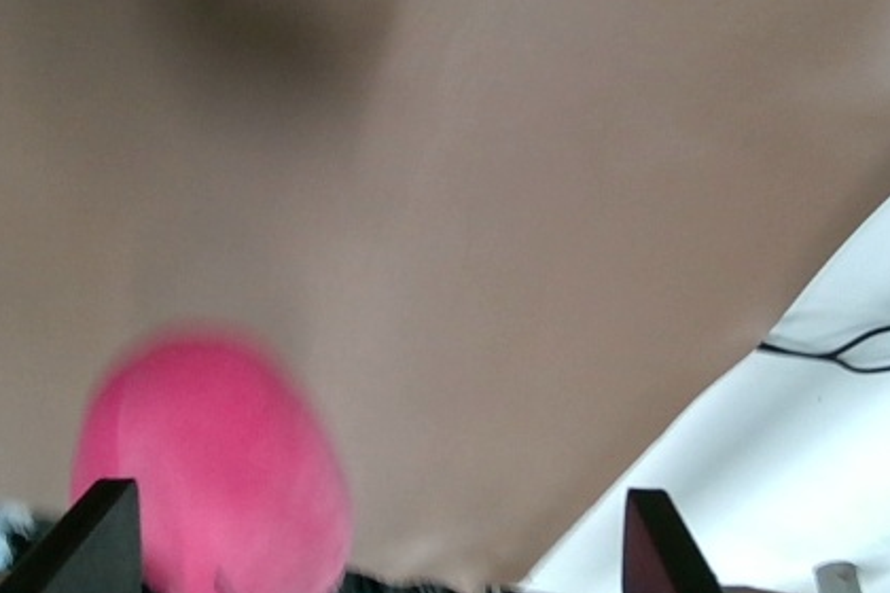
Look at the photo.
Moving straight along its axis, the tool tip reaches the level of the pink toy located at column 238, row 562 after 157 millimetres.
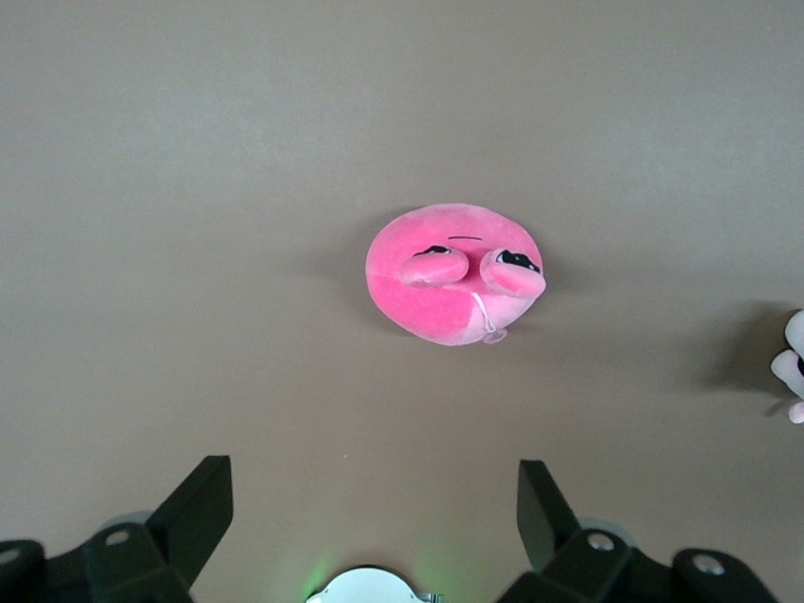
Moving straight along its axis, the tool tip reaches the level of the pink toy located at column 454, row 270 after 259 millimetres.
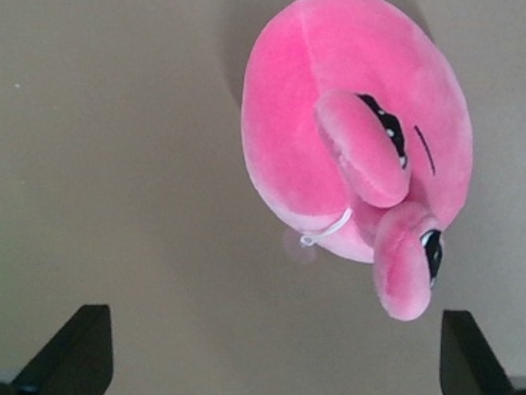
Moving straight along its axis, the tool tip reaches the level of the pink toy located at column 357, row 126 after 102 millimetres.
